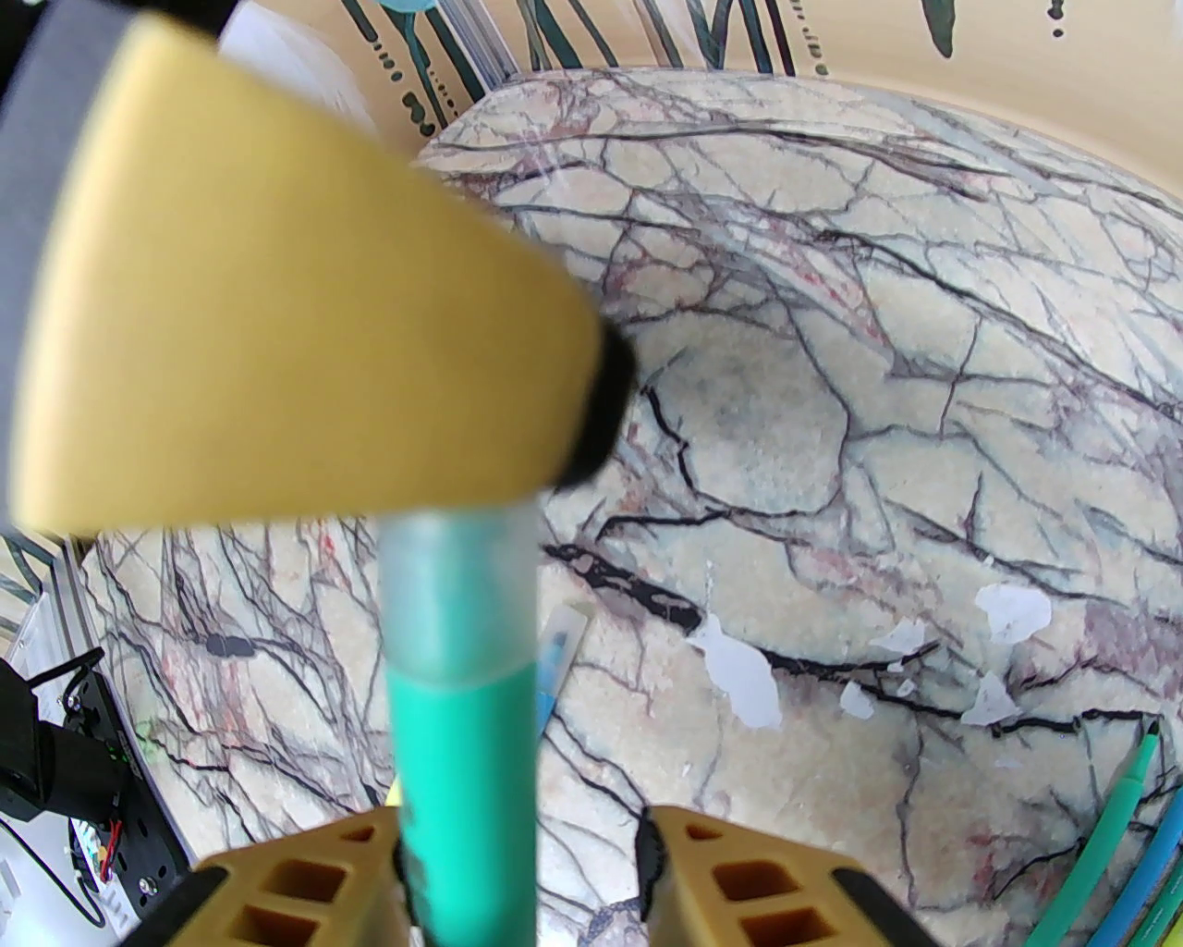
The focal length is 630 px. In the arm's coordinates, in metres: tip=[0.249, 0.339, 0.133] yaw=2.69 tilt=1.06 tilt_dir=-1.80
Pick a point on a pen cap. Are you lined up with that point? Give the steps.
Pen cap: at (459, 593)
Spot straight below the gripper: (546, 788)
Gap right in the picture ≈ 0.014 m, after correcting for the viewing angle (in raw pixels, the point is left of the landing spot)
Gap up in the picture ≈ 0.013 m
Picture right, in the arm's axes = (cos(yaw), sin(yaw)) = (cos(2.69), sin(2.69)) = (-0.900, 0.436)
Picture up, in the arm's axes = (-sin(yaw), cos(yaw)) = (-0.436, -0.900)
Move = gap right * picture right + gap up * picture up = 0.014 * (-0.900, 0.436) + 0.013 * (-0.436, -0.900) = (-0.018, -0.006) m
New position = tip + move = (0.249, 0.339) + (-0.018, -0.006) = (0.231, 0.333) m
Distance to move = sqrt((-0.018)^2 + (-0.006)^2) = 0.019 m
Lined up (within 0.02 m)? 0.019 < 0.02, so yes
